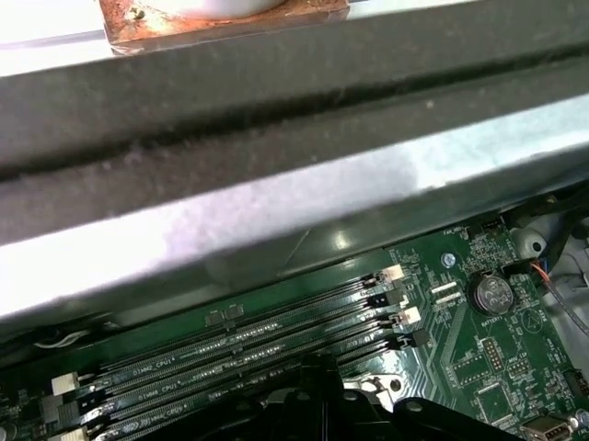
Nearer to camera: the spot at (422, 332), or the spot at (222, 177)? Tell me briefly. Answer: The spot at (222, 177) is closest.
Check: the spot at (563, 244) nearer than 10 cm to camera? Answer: No
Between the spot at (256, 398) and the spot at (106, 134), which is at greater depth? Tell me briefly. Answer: the spot at (256, 398)
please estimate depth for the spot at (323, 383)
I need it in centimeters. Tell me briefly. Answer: Looks like 12.0 cm.
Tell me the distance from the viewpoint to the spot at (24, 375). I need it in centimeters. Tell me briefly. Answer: The spot at (24, 375) sits about 15.1 cm away.
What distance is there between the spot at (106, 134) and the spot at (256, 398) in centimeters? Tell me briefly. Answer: Approximately 15.7 cm.
